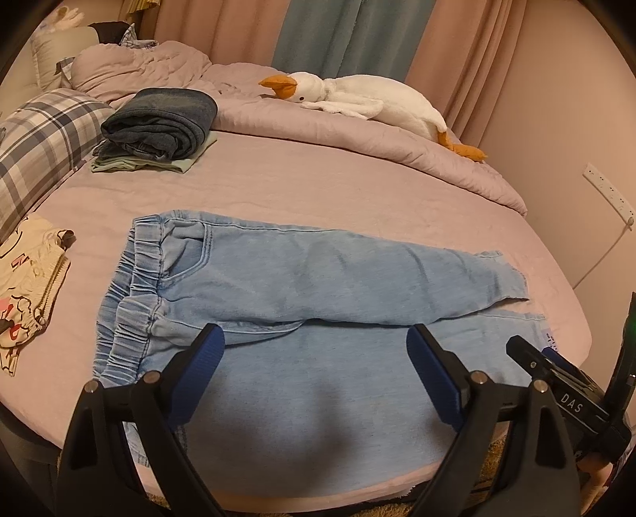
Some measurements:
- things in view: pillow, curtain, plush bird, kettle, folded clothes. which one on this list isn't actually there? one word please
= kettle
- Taking 10 cm as the threshold, is the pants located at (318, 278) beyond it from the camera?
= yes
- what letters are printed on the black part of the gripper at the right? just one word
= das
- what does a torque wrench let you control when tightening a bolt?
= how much torque is applied
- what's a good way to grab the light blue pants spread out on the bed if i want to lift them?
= pinch them by the waistband
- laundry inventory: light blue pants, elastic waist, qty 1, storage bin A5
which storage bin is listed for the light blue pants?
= they're listed for storage bin A5.
